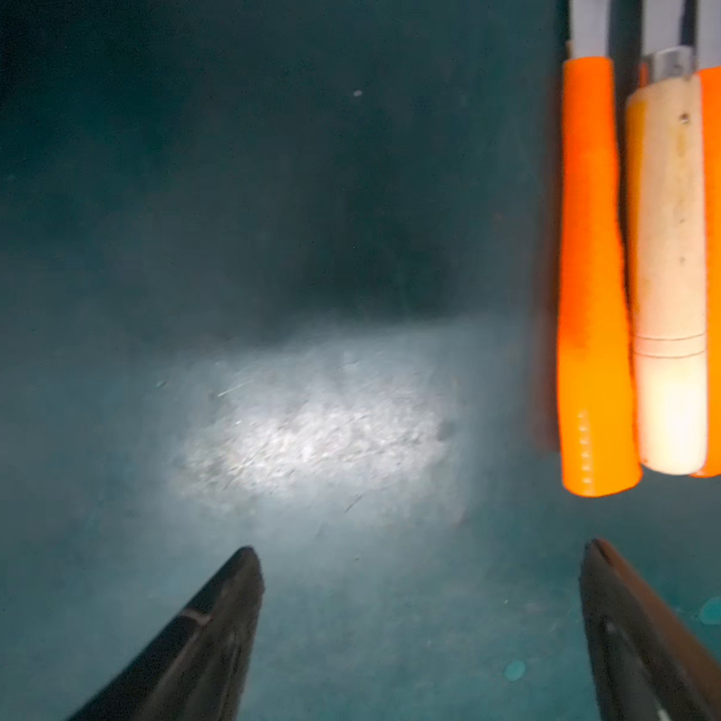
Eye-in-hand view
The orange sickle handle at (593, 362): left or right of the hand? Right
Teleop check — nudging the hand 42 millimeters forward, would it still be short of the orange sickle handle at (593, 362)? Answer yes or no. Yes
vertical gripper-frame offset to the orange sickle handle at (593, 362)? Up 18 millimeters
